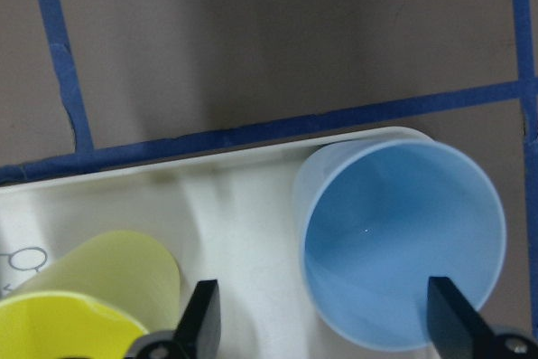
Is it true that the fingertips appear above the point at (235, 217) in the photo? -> No
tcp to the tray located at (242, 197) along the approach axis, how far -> Around 6.3 cm
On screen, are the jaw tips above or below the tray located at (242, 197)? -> Below
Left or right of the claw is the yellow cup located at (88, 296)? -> Left
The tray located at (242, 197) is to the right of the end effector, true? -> No
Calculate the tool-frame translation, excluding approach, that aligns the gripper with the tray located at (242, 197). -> Left 3.8 cm, up 2.2 cm
